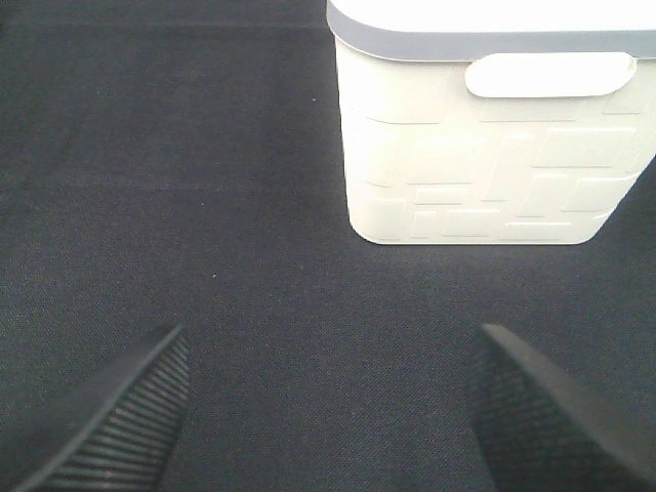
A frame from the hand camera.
The depth of the spot at pixel <276, 77> is 58.3 cm.
The white bin at <482, 153> has a depth from the camera of 34.0 cm.
The straight-line distance between the spot at pixel <181, 72> and the white bin at <482, 153> is 38.2 cm.
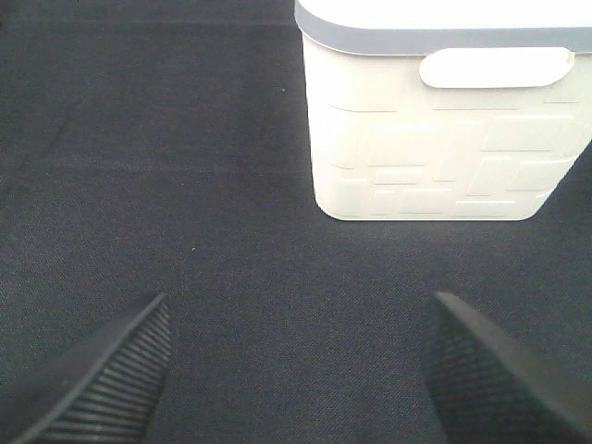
The depth of the white bin at <435, 139> is 34.1 cm.
The spot at pixel <307, 130> has a depth from the camera of 51.8 cm.
The straight-line distance between the spot at pixel <333, 427> and the white bin at <435, 139> is 21.8 cm.
